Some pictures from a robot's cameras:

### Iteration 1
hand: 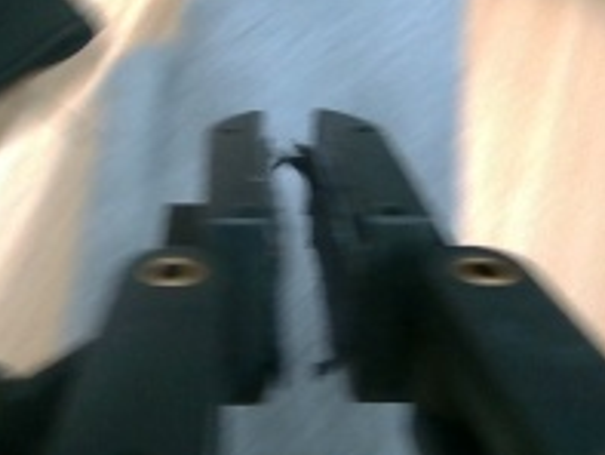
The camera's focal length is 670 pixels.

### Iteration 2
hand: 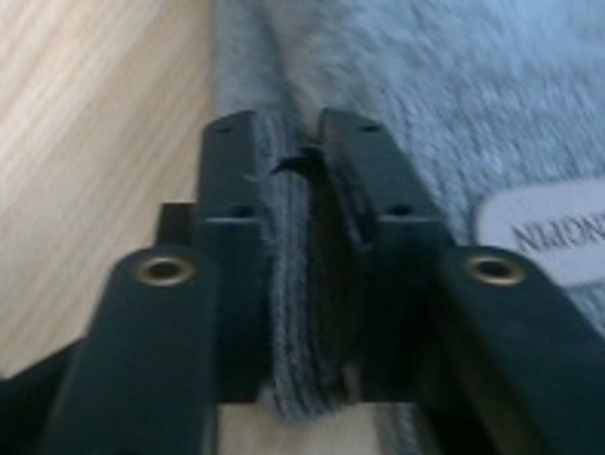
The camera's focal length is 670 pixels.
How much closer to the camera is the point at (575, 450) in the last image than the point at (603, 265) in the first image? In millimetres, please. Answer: 191 mm
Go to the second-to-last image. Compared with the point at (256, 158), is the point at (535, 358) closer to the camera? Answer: yes
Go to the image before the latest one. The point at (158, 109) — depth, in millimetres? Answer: about 192 mm
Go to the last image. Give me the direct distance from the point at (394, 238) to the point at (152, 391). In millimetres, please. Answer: about 36 mm
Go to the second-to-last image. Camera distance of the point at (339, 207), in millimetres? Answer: about 90 mm
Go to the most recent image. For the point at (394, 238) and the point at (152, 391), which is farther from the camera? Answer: the point at (394, 238)
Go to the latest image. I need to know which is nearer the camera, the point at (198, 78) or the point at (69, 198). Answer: the point at (69, 198)
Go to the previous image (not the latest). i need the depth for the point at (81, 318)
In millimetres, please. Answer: about 180 mm
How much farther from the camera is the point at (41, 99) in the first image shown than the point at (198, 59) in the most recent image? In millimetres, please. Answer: 36 mm
